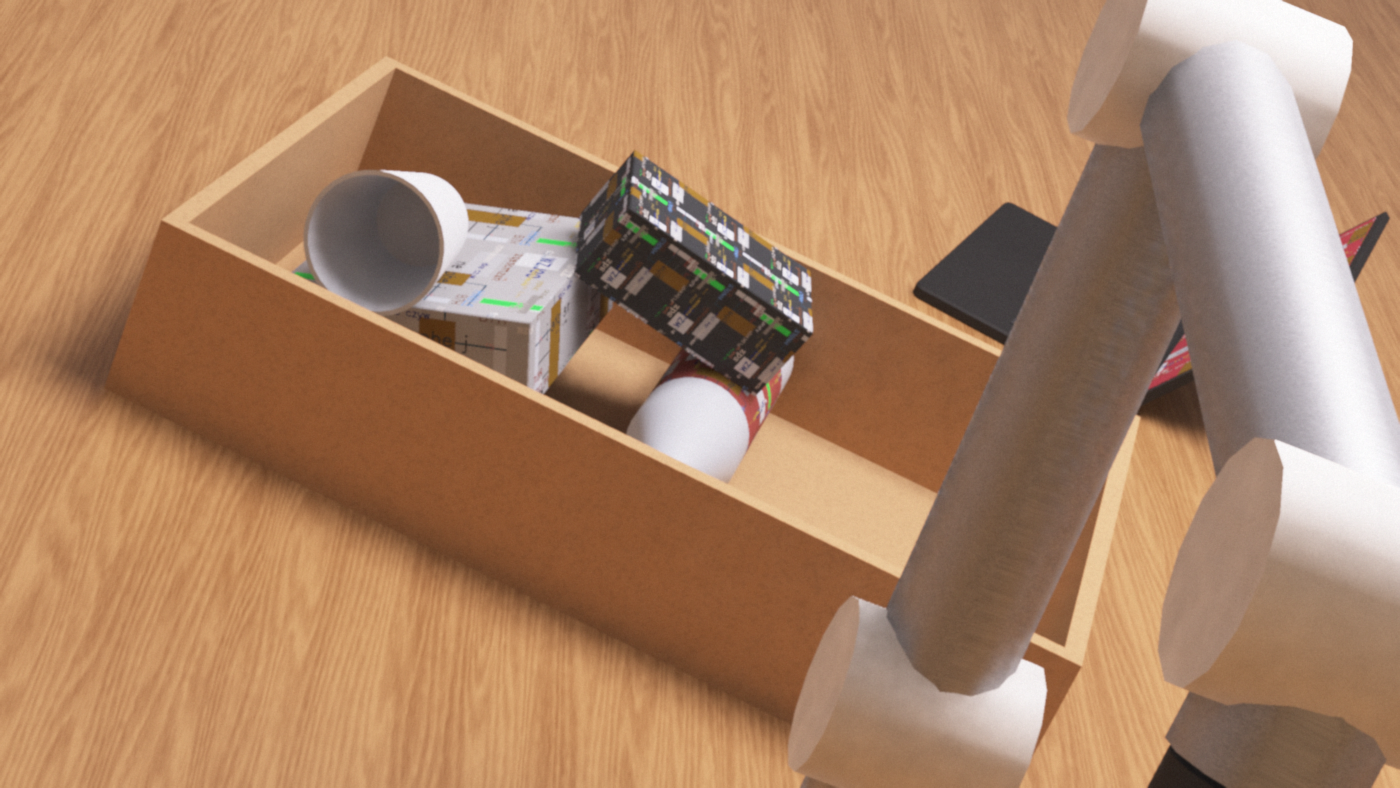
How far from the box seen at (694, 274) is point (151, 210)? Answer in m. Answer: 0.40
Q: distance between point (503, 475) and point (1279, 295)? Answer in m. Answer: 0.66
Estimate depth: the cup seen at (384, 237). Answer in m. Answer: 1.79
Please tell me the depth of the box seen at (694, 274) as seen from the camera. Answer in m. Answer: 1.80
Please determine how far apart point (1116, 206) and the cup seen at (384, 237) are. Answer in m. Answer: 0.63
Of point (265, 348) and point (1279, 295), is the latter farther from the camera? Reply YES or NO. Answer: NO
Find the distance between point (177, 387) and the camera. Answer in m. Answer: 1.67
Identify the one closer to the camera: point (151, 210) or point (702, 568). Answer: point (702, 568)
